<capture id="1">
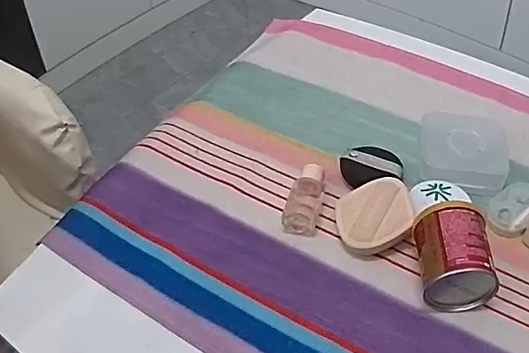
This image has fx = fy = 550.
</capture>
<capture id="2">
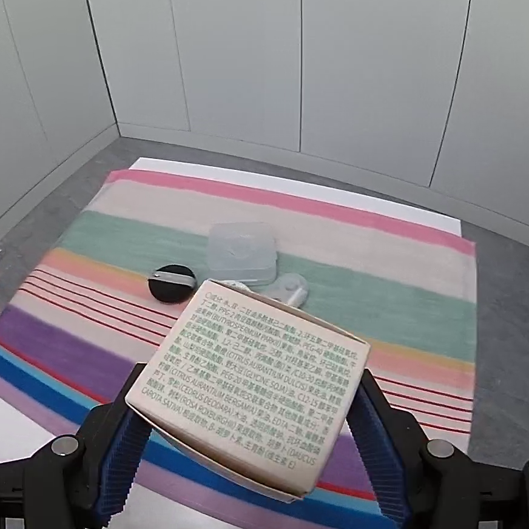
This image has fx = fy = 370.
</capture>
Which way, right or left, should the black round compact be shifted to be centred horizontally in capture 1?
left
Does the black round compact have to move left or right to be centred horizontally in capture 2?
right
